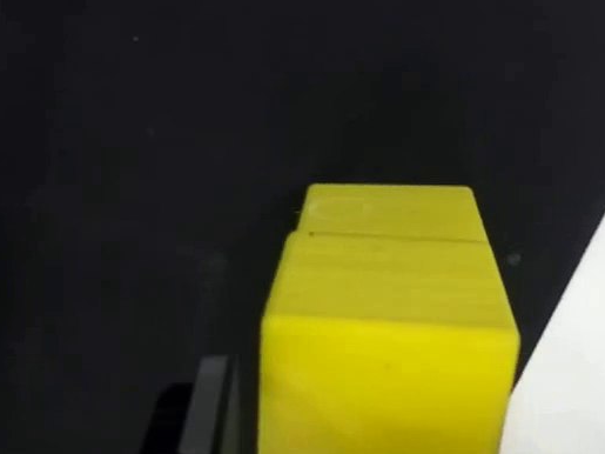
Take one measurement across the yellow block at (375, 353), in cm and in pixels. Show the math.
Physical size ≈ 5.0 cm
Edges: (261, 347), (514, 362)
Apparent size = √((514 − 261)² + (362 − 347)²) = 253 px
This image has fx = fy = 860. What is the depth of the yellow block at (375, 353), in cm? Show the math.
Depth = focal length × physical size / apparent size = 860 × 5.0 / 253 = 17.0 cm
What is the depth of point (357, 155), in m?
0.266
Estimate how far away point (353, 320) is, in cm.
16.7
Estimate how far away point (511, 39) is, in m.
0.247
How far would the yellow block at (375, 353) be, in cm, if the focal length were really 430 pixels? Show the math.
Depth = focal length × physical size / apparent size = 430 × 5.0 / 253 = 8.5 cm
